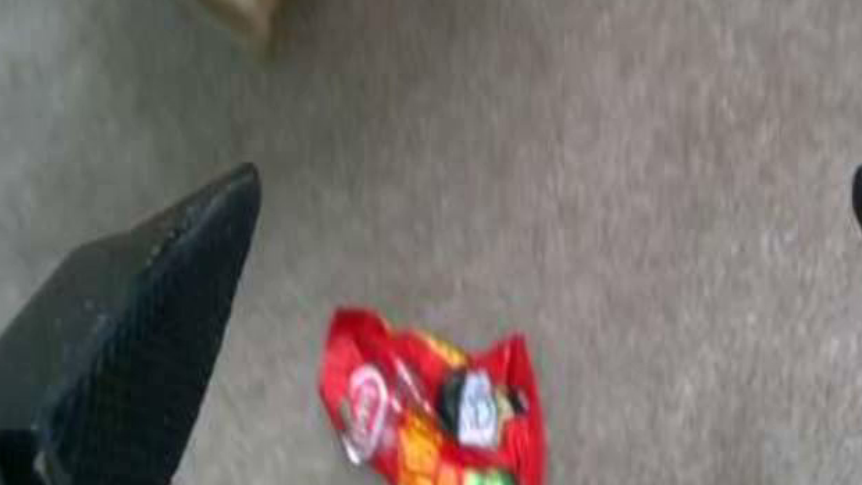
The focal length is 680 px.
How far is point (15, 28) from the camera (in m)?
0.25
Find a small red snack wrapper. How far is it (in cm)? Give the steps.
Position in the image: (444, 418)
Endpoints: (332, 425), (542, 459)
Size in pixels = √((542 − 332)² + (459 − 425)²) = 213 px
Actual size ≈ 6.5 cm
Distance from the camera = focal length × actual size / size in pixels = 680 × 6.5 / 213 = 20.8 cm
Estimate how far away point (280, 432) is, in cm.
21.1
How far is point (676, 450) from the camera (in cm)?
20.5
